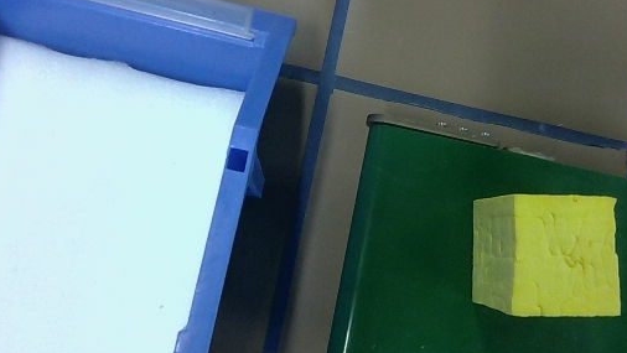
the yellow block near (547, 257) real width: 3.2 inches
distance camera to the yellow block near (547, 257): 11.9 inches
